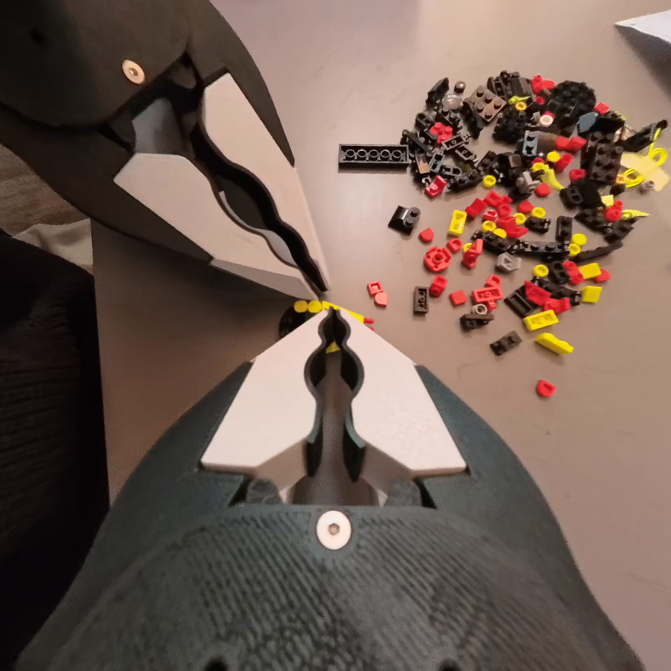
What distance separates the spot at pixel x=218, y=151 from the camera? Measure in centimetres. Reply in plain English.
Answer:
The spot at pixel x=218, y=151 sits about 11.5 cm away.
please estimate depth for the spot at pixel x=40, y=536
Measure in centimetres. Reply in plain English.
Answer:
Somewhere near 12.1 cm.
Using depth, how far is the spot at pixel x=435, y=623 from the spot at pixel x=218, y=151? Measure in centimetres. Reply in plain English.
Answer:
About 15.2 cm apart.
